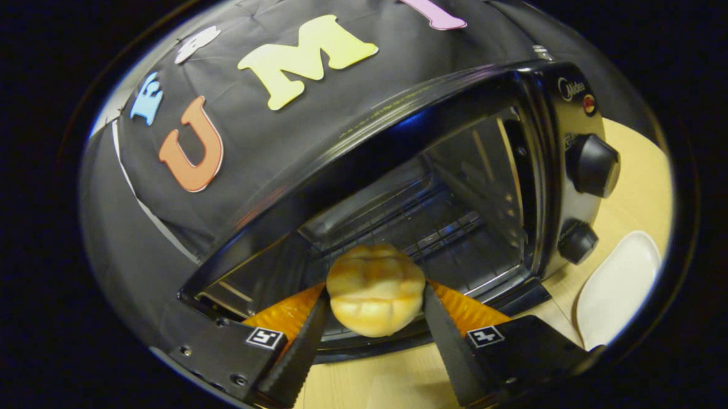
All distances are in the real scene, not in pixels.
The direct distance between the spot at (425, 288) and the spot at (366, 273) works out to 0.05 meters.
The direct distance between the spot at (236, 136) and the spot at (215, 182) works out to 0.18 meters.
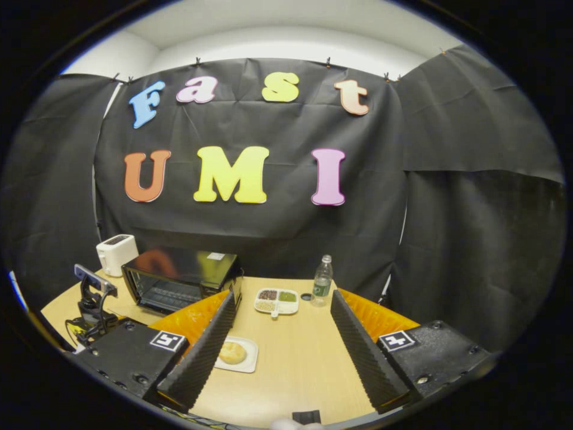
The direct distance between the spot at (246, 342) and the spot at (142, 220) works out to 0.85 meters.
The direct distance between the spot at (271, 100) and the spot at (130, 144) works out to 0.84 meters.
